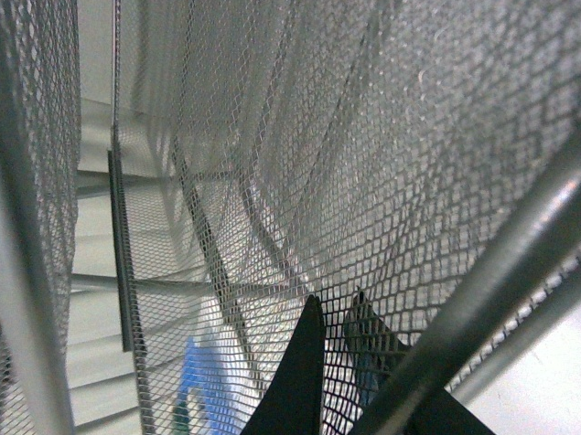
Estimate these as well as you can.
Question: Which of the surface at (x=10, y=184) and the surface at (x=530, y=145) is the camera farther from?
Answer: The surface at (x=530, y=145) lies farther out.

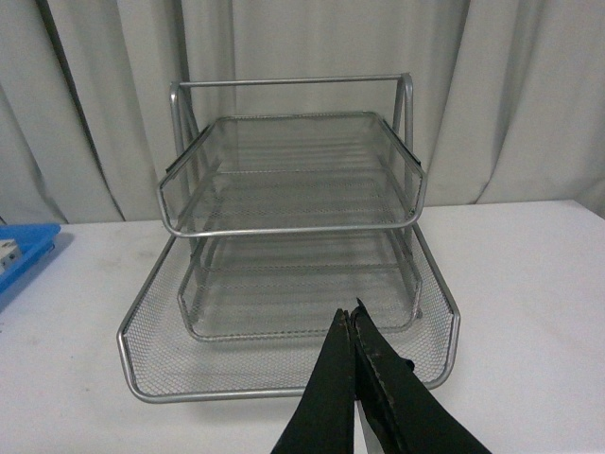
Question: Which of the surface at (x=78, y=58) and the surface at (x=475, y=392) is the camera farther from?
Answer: The surface at (x=78, y=58) lies farther out.

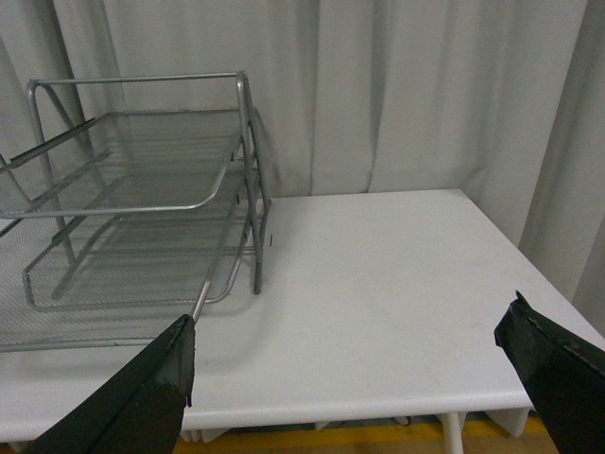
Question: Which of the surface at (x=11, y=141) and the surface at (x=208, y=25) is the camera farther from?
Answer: The surface at (x=11, y=141) lies farther out.

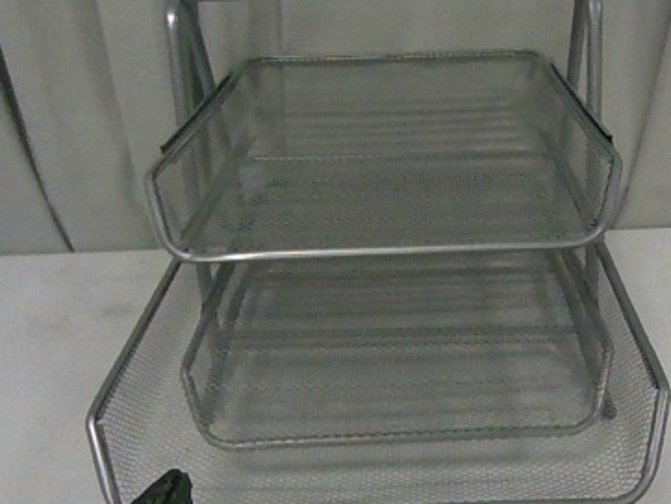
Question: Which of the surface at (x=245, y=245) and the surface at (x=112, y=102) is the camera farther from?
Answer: The surface at (x=112, y=102) lies farther out.

